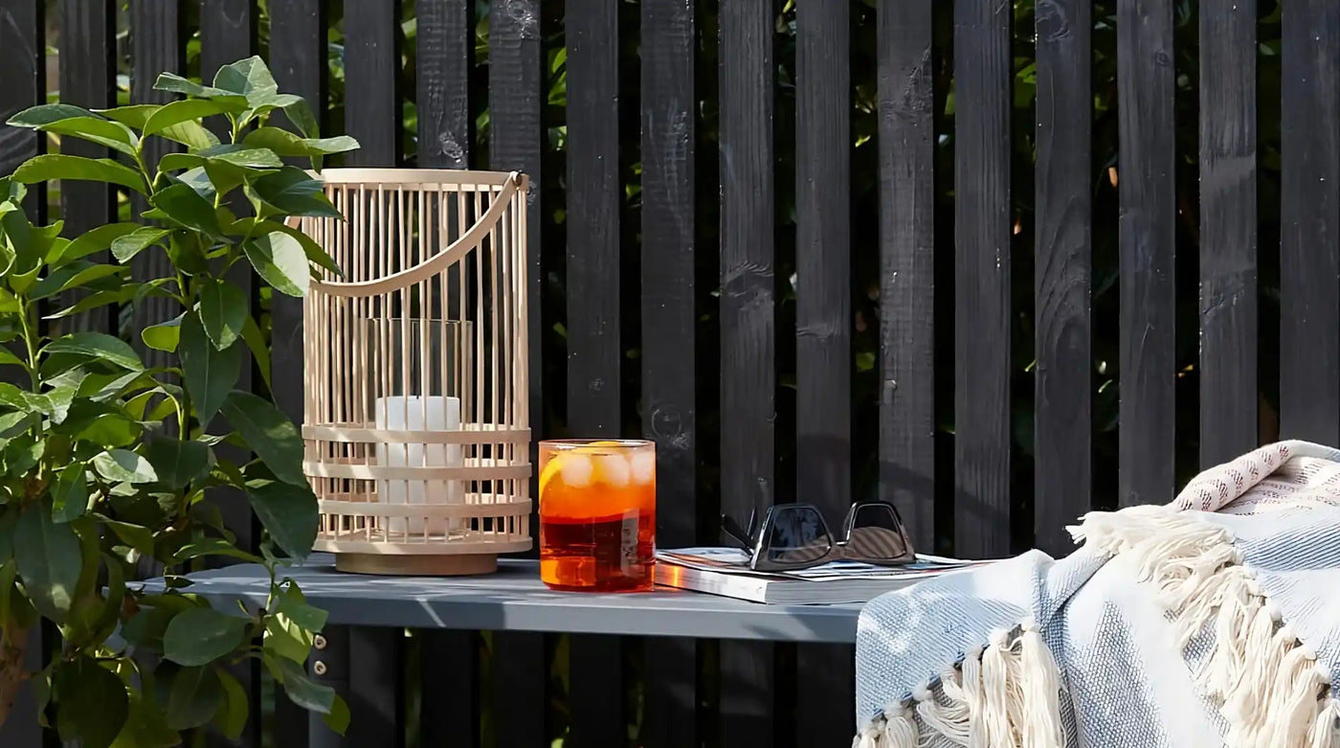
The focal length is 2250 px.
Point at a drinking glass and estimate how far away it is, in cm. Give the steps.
Location: (598, 515)
Endpoints: (596, 440), (598, 591)
Size in pixels = sqrt((598 - 596)^2 + (591 - 440)^2) = 151 px
Physical size ≈ 9.9 cm
Depth = focal length * physical size / size in pixels = 2250 * 9.9 / 151 = 147.5 cm
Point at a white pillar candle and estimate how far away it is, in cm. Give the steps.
Location: (419, 457)
Endpoints: (417, 396), (421, 533)
Size in pixels = sqrt((421 - 417)^2 + (533 - 396)^2) = 137 px
Physical size ≈ 9.4 cm
Depth = focal length * physical size / size in pixels = 2250 * 9.4 / 137 = 154.4 cm
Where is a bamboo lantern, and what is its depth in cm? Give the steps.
Location: (421, 371)
Endpoints: (417, 571), (421, 170)
Size in pixels = sqrt((421 - 417)^2 + (571 - 170)^2) = 401 px
Physical size ≈ 27.9 cm
Depth = focal length * physical size / size in pixels = 2250 * 27.9 / 401 = 156.5 cm
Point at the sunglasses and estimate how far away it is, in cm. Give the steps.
Location: (815, 537)
Endpoints: (729, 536), (910, 537)
Size in pixels = sqrt((910 - 729)^2 + (537 - 536)^2) = 181 px
Physical size ≈ 11.9 cm
Depth = focal length * physical size / size in pixels = 2250 * 11.9 / 181 = 147.9 cm
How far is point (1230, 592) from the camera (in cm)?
128.9
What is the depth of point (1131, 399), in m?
1.600
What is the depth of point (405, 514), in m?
1.516
